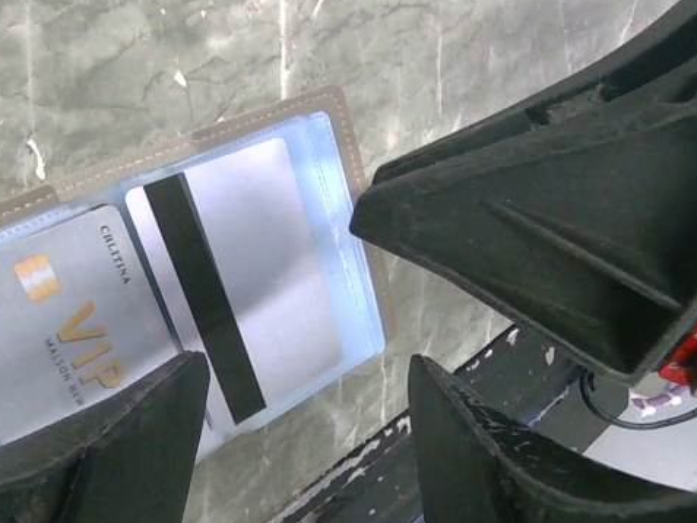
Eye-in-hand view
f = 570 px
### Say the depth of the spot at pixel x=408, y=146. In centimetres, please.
23.8 centimetres

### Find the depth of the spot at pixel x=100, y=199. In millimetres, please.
161 millimetres

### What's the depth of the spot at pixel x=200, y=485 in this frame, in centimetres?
20.0 centimetres

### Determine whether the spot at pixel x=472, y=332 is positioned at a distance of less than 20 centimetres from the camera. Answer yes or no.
no

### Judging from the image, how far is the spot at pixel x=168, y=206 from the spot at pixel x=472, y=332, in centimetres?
17.1 centimetres

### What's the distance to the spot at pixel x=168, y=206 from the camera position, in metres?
0.168 metres

